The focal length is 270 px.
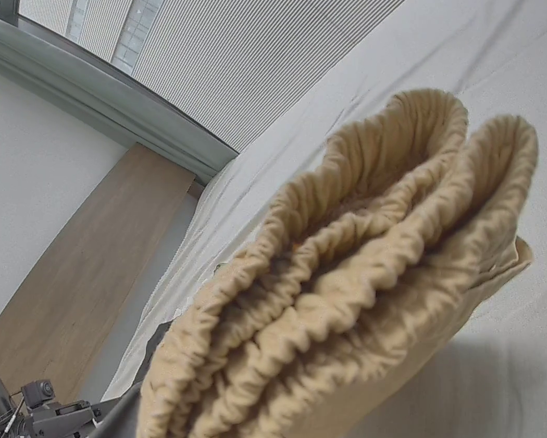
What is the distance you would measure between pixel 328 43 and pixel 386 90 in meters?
0.635

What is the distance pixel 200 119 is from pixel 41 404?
4.517ft

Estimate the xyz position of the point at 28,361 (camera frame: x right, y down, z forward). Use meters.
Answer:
(-0.786, 0.484, 0.570)

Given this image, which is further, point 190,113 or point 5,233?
point 190,113

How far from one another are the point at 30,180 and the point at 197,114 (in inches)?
35.26

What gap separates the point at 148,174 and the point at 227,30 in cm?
77.7

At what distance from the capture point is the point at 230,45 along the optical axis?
106.7cm

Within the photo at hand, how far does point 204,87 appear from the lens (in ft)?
3.997

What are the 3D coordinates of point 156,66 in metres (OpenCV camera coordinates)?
(-0.527, -0.770, 1.153)

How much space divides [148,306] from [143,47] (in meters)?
1.200

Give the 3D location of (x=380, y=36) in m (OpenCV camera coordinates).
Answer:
(0.349, -0.530, 0.741)

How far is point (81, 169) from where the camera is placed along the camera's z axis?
108.9 cm

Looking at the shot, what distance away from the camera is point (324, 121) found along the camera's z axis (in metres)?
0.715

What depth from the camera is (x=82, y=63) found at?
0.991m

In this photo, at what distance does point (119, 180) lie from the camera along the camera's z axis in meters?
1.142

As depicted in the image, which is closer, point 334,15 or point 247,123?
point 334,15

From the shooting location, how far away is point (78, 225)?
91.2 cm

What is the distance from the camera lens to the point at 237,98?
123.8 cm

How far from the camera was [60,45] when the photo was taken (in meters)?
0.980

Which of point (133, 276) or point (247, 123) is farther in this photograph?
point (247, 123)

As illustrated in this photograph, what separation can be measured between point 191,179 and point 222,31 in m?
0.758
